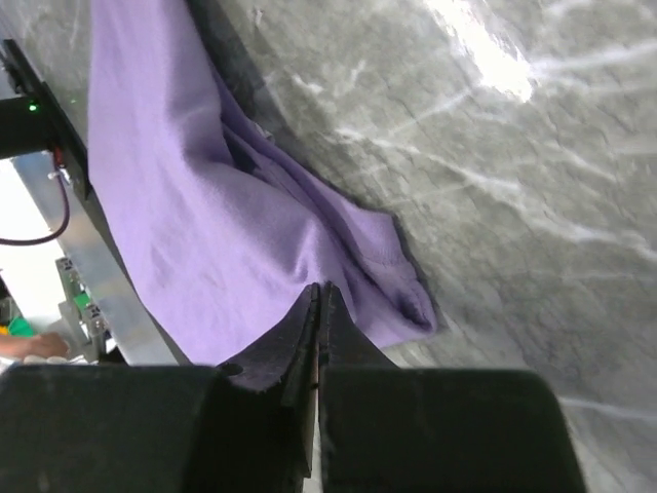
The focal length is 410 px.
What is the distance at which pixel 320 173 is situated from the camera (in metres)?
0.178

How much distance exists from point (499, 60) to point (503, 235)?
52mm

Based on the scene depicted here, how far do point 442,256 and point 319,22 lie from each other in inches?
3.80

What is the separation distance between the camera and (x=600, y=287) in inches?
4.43

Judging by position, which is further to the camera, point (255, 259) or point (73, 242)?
point (73, 242)

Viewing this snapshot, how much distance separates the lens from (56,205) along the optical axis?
0.730 meters

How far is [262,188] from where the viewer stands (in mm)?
175

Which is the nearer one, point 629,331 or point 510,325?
point 629,331

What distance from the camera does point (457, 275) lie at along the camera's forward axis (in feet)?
0.480

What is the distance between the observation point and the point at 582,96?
98mm

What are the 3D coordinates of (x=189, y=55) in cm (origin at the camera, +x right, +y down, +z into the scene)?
(-6.5, -8.3, 17.7)

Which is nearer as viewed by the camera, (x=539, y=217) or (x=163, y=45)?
(x=539, y=217)

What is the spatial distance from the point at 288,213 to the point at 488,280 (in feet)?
0.272

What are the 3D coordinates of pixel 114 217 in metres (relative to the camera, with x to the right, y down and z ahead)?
(-0.171, -0.021, 0.308)

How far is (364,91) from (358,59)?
11 mm

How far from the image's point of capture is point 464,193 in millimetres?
131

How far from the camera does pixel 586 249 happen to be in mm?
111
